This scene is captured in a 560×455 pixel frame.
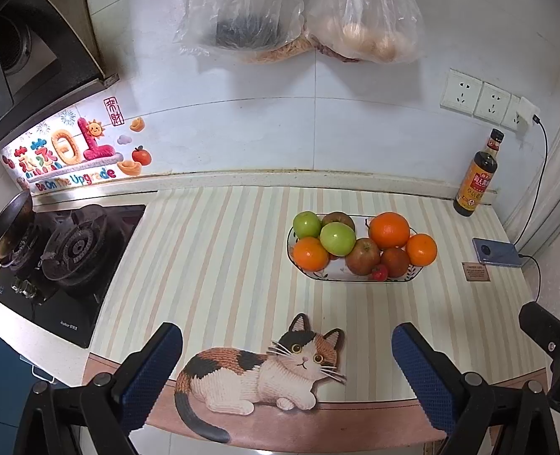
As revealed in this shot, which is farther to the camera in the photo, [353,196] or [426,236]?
[353,196]

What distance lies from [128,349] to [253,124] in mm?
518

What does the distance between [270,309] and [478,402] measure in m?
0.400

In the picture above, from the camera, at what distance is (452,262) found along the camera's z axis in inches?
18.17

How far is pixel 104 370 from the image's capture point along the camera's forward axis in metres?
0.348

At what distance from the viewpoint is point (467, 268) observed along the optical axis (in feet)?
1.471

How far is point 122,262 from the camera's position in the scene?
51.1 cm

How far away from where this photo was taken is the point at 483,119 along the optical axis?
15.88 inches

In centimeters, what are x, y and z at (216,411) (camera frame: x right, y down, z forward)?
(-10.2, 28.1, 31.5)

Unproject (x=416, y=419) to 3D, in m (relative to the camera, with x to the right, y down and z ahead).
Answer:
(0.216, 0.297, 0.276)

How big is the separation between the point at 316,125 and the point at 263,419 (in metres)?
0.550

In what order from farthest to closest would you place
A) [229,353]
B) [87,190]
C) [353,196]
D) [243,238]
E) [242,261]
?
[87,190] → [353,196] → [243,238] → [242,261] → [229,353]

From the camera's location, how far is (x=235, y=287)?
0.461 metres

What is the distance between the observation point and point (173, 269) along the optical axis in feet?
1.620

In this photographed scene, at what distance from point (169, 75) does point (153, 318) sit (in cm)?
48.4

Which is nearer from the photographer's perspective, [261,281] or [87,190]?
[261,281]

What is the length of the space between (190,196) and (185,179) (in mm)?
50

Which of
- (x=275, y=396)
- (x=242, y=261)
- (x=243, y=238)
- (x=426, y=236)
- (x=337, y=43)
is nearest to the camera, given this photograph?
(x=337, y=43)

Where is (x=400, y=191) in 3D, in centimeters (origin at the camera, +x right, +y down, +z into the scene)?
(30.4, -9.6, 60.0)

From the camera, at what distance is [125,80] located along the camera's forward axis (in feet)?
1.388

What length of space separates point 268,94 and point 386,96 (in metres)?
0.233

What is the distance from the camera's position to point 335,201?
59.2 cm

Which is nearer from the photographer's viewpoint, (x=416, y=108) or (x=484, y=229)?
(x=416, y=108)
